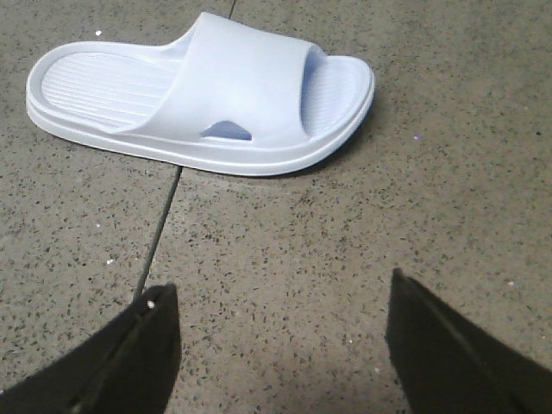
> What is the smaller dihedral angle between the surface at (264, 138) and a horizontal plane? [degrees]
55 deg.
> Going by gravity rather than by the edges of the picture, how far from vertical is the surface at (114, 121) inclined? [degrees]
86 deg.
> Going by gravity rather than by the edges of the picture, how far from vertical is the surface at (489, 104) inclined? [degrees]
90 deg.
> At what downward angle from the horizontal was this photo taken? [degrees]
57 deg.
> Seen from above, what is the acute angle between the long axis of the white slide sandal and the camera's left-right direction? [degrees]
6 deg.
